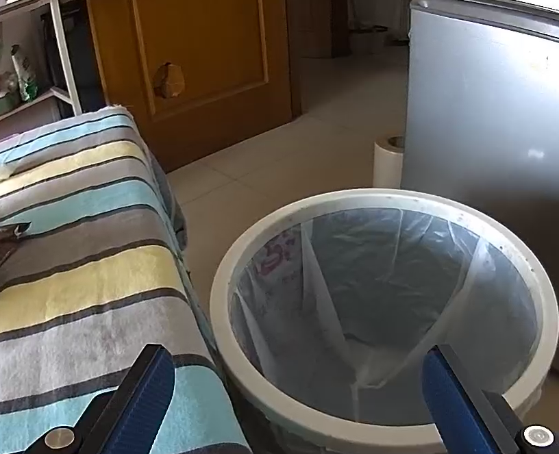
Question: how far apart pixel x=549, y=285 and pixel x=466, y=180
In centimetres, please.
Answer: 43.9

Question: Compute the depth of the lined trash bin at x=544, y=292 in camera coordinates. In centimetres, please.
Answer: 24.7

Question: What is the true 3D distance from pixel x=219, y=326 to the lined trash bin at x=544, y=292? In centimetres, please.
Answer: 22.0

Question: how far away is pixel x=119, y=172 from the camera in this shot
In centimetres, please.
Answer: 35.6

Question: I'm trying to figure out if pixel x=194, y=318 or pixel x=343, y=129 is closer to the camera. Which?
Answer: pixel x=194, y=318

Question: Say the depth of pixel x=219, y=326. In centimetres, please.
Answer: 25.3

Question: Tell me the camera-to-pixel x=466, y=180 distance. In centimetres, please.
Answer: 65.5

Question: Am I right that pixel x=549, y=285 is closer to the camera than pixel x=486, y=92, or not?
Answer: yes

